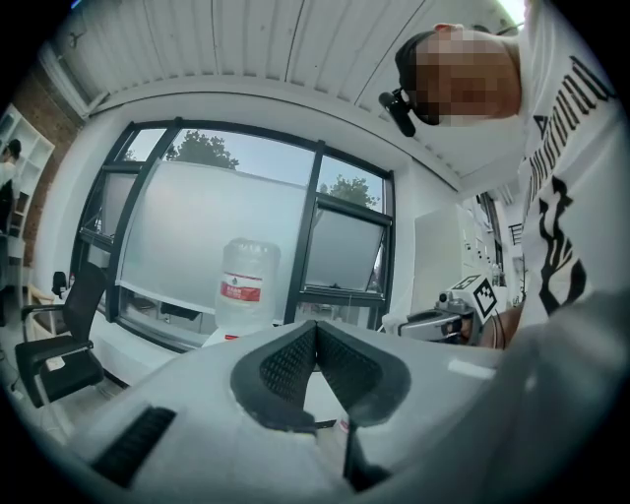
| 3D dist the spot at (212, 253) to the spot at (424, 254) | 1742 mm. |
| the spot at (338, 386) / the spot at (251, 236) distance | 1225 mm. |
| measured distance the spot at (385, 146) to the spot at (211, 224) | 1881 mm. |
